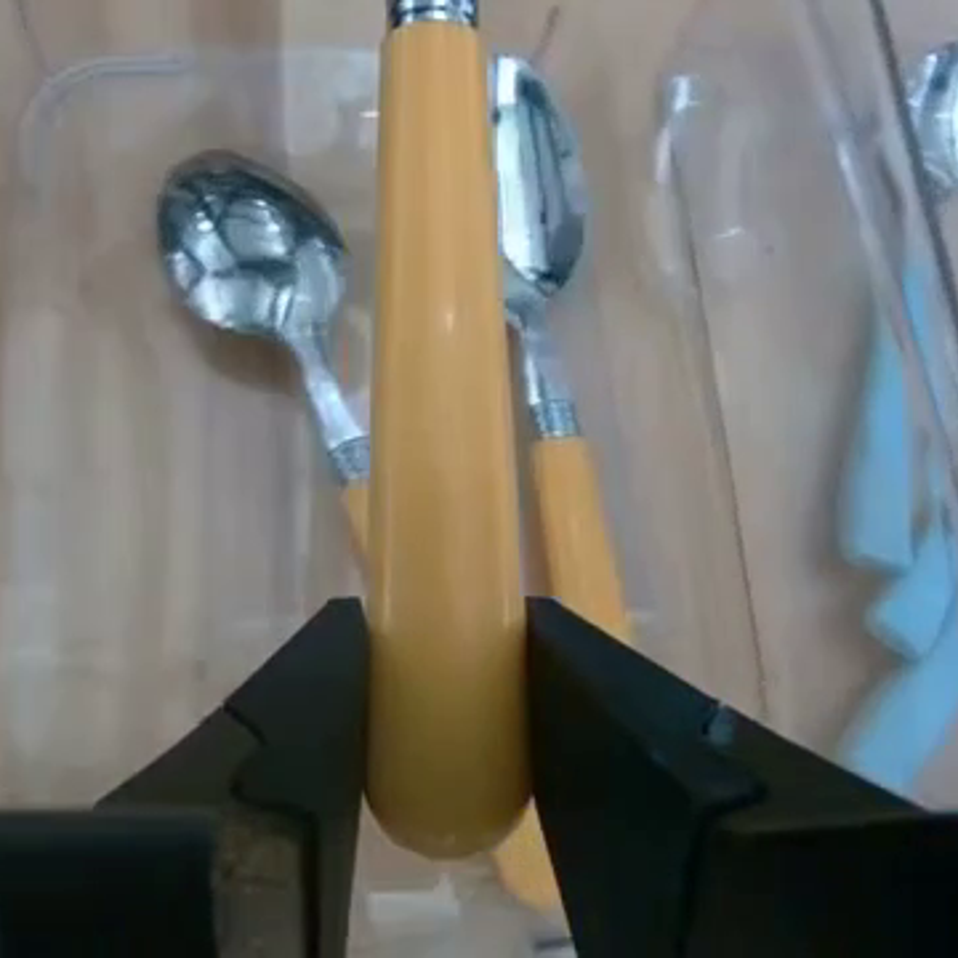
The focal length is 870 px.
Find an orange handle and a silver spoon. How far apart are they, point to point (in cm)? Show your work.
Orange handle: pixel (445, 703), depth ≈ 9.0 cm
Silver spoon: pixel (251, 240), depth ≈ 20.3 cm
Offset across the image ≈ 8.7 cm
Depth offset = 20.3 − 9.0 = 11.3 cm
Total distance = √(offset across the image² + depth offset²) = √(8.7² + 11.3²) = 14.3 cm
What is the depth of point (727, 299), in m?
0.22
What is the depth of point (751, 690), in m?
0.19
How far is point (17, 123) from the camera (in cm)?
22.0
